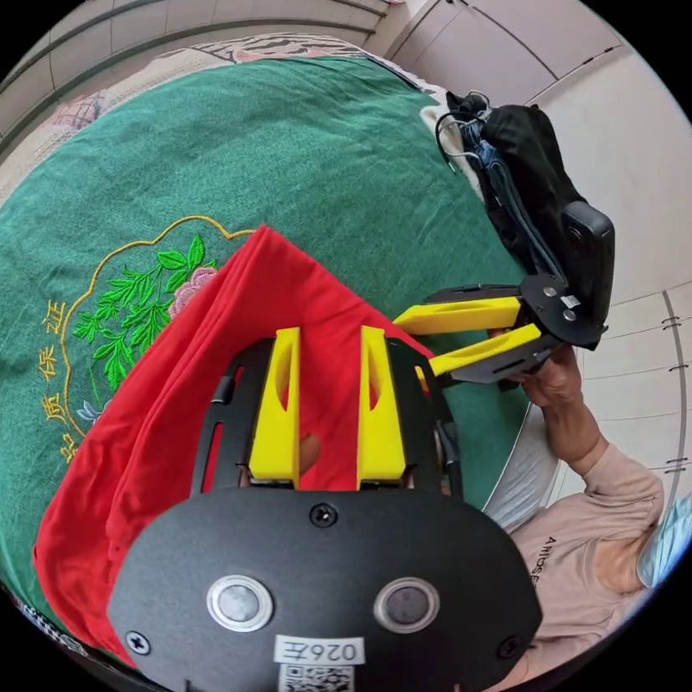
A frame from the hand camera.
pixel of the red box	red box not found
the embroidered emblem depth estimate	13.8 cm
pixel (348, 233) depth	22.7 cm
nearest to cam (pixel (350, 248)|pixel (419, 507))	pixel (419, 507)
